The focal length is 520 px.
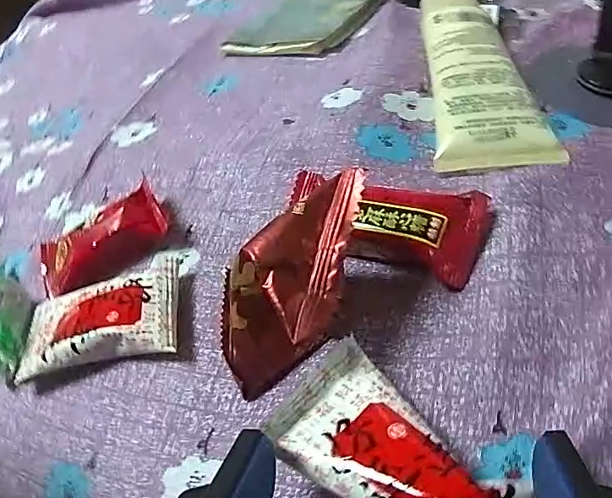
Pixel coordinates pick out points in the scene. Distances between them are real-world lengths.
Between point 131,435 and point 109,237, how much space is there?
8.1cm

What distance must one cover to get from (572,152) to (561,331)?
8.6 cm

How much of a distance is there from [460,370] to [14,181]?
27.4cm

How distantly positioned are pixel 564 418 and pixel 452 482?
0.038 meters

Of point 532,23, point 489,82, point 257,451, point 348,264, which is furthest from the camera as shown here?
point 532,23

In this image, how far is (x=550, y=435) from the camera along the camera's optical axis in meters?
0.098

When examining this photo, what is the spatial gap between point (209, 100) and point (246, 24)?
0.285 ft

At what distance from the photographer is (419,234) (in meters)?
0.160

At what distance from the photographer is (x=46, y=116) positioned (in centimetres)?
34.0

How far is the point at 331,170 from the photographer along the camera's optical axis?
208 millimetres

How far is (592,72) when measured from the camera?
0.221 meters

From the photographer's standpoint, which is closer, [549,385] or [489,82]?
[549,385]

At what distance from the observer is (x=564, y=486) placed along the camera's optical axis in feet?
0.266

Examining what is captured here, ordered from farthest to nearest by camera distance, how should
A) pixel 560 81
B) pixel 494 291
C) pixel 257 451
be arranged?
pixel 560 81 > pixel 494 291 > pixel 257 451

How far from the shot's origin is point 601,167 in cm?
18.1

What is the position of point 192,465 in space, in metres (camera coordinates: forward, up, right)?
(0.143, -0.063, -0.036)

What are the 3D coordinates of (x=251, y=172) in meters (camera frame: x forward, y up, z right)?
(0.223, 0.033, -0.024)

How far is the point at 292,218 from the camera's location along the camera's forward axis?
145 mm

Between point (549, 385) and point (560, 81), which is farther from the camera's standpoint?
point (560, 81)

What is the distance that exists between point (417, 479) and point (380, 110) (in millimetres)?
167

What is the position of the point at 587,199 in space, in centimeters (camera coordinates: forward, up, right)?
(16.8, 2.0, 10.1)

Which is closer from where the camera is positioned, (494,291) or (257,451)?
(257,451)

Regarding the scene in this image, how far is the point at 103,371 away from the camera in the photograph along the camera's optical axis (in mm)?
175
